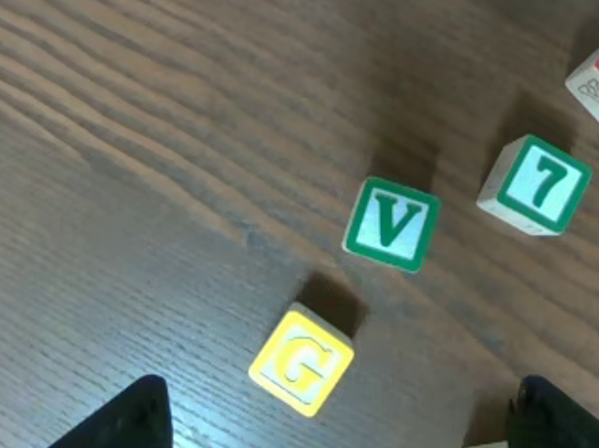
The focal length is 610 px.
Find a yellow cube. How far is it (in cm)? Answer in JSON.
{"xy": [304, 358], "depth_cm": 22.8}
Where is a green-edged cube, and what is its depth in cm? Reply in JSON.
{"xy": [539, 179], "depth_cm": 23.5}
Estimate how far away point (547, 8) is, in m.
0.272
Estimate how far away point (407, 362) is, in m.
0.259
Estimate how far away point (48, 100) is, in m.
0.263
